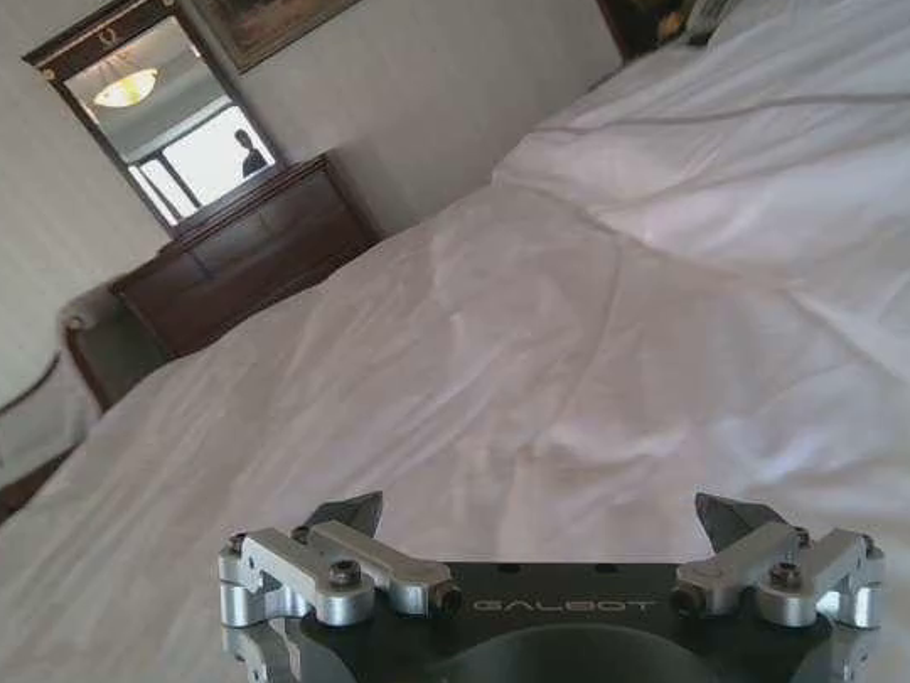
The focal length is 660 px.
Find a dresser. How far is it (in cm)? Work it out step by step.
Position in the image: (299, 226)
Endpoints: (144, 325), (348, 194)
Apparent span = √((348 − 144)² + (325 − 194)²) = 242 px
Actual span ≈ 113.2 cm
Distance from the camera = focal length × actual span / apparent span = 660 × 113.2 / 242 = 308.7 cm
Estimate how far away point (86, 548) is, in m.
0.796
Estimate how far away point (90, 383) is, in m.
2.832
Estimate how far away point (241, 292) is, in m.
3.074
